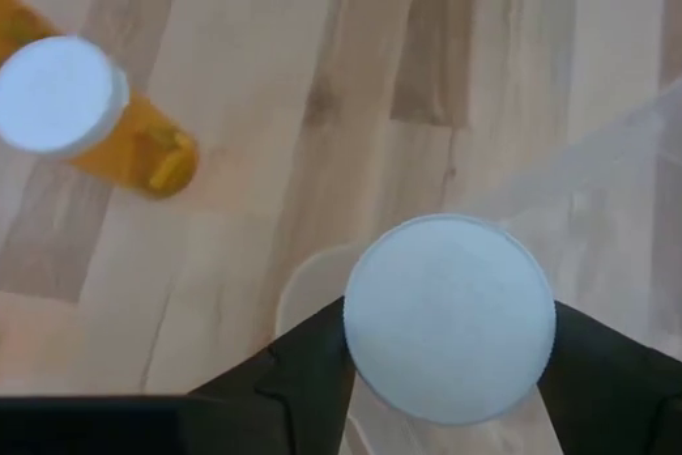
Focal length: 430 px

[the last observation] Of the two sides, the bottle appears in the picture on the left.
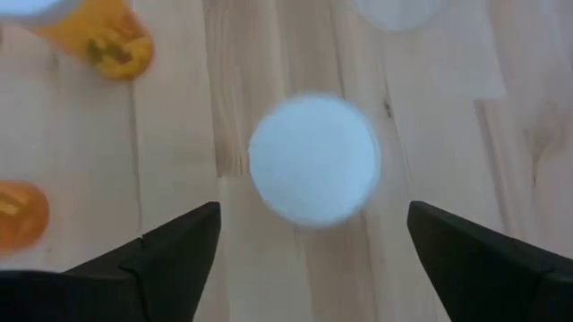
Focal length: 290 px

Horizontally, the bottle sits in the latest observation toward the left.
